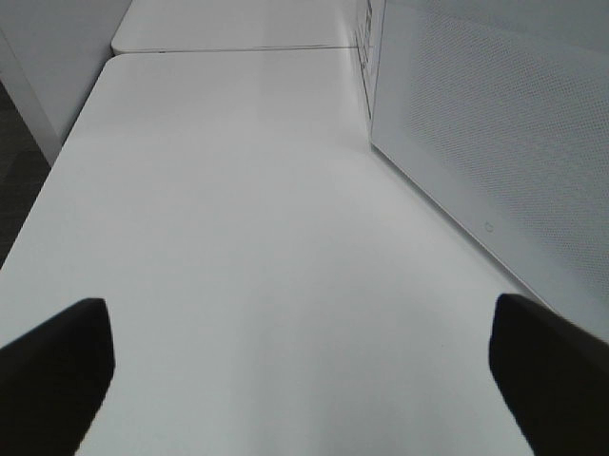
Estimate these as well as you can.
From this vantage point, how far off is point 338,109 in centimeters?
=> 56.2
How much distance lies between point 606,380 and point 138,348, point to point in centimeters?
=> 33.9
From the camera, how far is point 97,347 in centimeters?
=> 11.1
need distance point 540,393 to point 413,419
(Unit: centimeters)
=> 24.1
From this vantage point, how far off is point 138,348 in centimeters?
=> 36.0
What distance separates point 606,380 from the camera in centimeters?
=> 8.1
